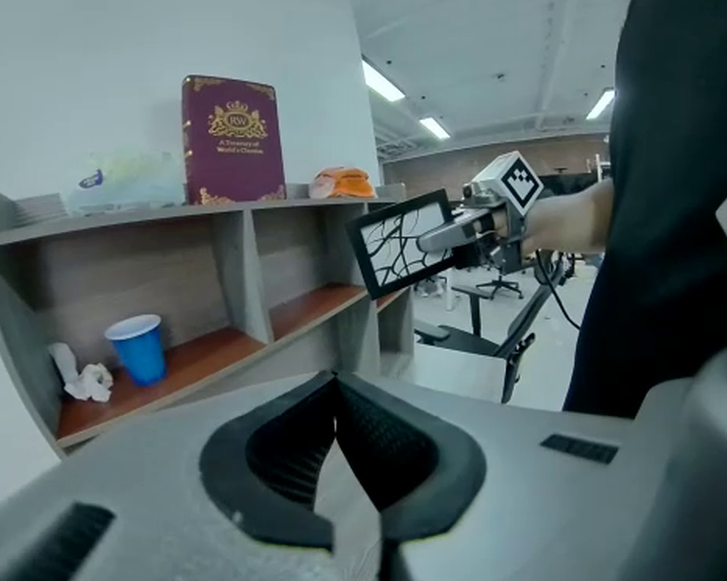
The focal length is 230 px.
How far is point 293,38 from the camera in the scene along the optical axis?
400 mm

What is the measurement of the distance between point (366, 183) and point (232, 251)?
0.382 metres

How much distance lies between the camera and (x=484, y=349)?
124.8 cm

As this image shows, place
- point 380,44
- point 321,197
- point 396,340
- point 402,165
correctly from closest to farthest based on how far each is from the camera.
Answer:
point 321,197
point 396,340
point 380,44
point 402,165

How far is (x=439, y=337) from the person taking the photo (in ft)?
3.173

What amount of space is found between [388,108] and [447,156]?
2.297 m

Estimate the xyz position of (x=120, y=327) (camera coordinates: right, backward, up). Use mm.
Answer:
(-305, -210, -61)

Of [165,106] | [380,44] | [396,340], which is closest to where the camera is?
[165,106]

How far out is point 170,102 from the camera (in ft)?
0.770

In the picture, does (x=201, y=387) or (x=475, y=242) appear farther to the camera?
(x=475, y=242)

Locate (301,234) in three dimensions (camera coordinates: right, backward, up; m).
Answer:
(-0.146, -0.526, 0.131)

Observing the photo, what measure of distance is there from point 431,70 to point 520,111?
7.765 ft

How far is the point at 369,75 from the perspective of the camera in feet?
5.258

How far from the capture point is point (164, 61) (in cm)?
19.7

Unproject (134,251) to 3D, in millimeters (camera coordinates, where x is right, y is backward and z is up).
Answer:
(-338, -249, 47)

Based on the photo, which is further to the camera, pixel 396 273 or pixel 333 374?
pixel 396 273

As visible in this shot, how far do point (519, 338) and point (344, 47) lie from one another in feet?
4.087

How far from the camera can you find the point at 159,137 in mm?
240

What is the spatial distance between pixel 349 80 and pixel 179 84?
599 mm

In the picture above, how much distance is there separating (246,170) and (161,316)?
10.89 inches

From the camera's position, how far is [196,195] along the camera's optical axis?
26.6 centimetres

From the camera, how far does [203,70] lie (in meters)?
0.259

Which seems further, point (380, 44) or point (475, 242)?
point (380, 44)
